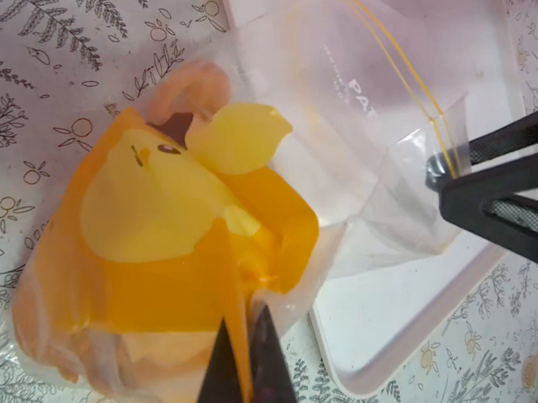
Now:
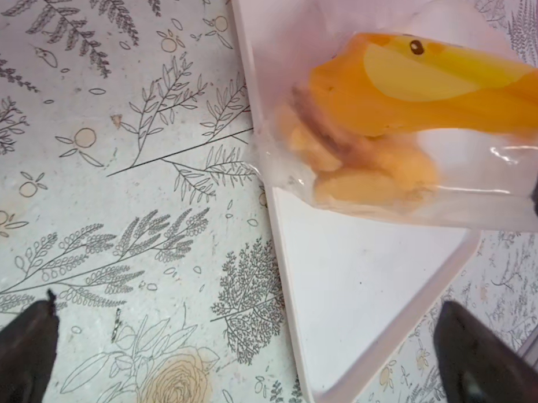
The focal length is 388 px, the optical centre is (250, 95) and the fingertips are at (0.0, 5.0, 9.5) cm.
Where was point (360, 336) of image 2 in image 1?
[392, 316]
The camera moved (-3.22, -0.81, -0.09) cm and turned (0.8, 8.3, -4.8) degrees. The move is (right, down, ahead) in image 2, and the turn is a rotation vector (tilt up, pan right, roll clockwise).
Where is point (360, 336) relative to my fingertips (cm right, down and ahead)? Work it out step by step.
In image 1: (392, 316)
Lens distortion: small
Corrected for the turn = (392, 316) rotated by (-0.8, -8.3, 4.8) degrees = (314, 323)
Disparity in x = 314 - 360 = -46 px
Pixels from centre = 314 - 250 = 64 px
Depth = (focal length * move right - pixels from centre * move ahead) / disparity = (388 * (-3.22) - 64 * (-0.09)) / (-46) = (-1249.36 - (-5.76)) / (-46) = -1243.6 / (-46) = 27.0 cm
Right of the camera ~ 7.7 cm
Down from the camera ~ 15.7 cm
From the fingertips = (right, down, depth) - fingertips = (7.7, 15.7, 27.0) - (0.0, 5.0, 9.5) = (7.7, 10.7, 17.5) cm
Between the fingers? no
